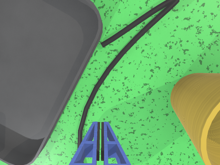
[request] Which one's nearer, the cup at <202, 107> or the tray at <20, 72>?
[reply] cup
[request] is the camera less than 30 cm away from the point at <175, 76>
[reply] yes
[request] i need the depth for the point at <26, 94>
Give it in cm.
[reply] 16.8
